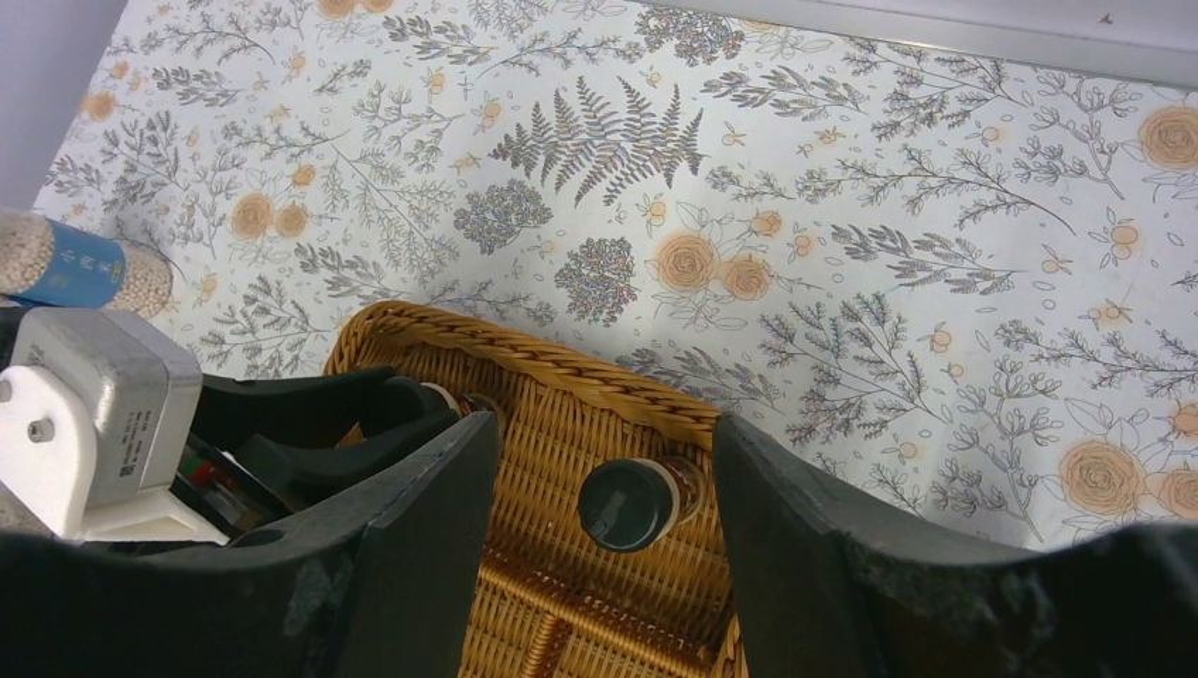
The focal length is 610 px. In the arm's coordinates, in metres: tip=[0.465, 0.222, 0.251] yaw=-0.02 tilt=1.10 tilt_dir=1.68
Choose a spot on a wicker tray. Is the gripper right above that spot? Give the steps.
Wicker tray: pixel (588, 613)
Spot straight below the gripper: (699, 453)
Gap right in the picture ≈ -0.057 m
Gap up in the picture ≈ -0.086 m
Picture right, in the arm's axes = (cos(yaw), sin(yaw)) = (cos(-0.02), sin(-0.02)) = (1.000, -0.020)
Picture up, in the arm's axes = (-sin(yaw), cos(yaw)) = (0.020, 1.000)
Move = gap right * picture right + gap up * picture up = -0.057 * (1.000, -0.020) + (-0.086) * (0.020, 1.000) = (-0.059, -0.085) m
New position = tip + move = (0.465, 0.222) + (-0.059, -0.085) = (0.406, 0.137) m
Length of the move = sqrt((-0.059)^2 + (-0.085)^2) = 0.103 m
Lined up (within 0.02 m)? 0.103 >= 0.02, so no
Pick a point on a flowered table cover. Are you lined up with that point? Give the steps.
Flowered table cover: pixel (859, 232)
Spot straight below the gripper: (699, 453)
Gap right in the picture ≈ 0.105 m
Gap up in the picture ≈ 0.135 m
Picture right, in the arm's axes = (cos(yaw), sin(yaw)) = (cos(-0.02), sin(-0.02)) = (1.000, -0.020)
Picture up, in the arm's axes = (-sin(yaw), cos(yaw)) = (0.020, 1.000)
Move = gap right * picture right + gap up * picture up = 0.105 * (1.000, -0.020) + 0.135 * (0.020, 1.000) = (0.108, 0.133) m
New position = tip + move = (0.465, 0.222) + (0.108, 0.133) = (0.573, 0.355) m
Length of the move = sqrt(0.108^2 + 0.133^2) = 0.171 m
Lined up (within 0.02 m)? 0.171 >= 0.02, so no
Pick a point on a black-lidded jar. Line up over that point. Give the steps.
Black-lidded jar: pixel (642, 493)
Spot straight below the gripper: (699, 453)
Gap right in the picture ≈ -0.015 m
Gap up in the picture ≈ -0.021 m
Picture right, in the arm's axes = (cos(yaw), sin(yaw)) = (cos(-0.02), sin(-0.02)) = (1.000, -0.020)
Picture up, in the arm's axes = (-sin(yaw), cos(yaw)) = (0.020, 1.000)
Move = gap right * picture right + gap up * picture up = -0.015 * (1.000, -0.020) + (-0.021) * (0.020, 1.000) = (-0.015, -0.021) m
New position = tip + move = (0.465, 0.222) + (-0.015, -0.021) = (0.450, 0.201) m
Length of the move = sqrt((-0.015)^2 + (-0.021)^2) = 0.026 m
Lined up already (within 0.02 m)? 0.026 >= 0.02, so no
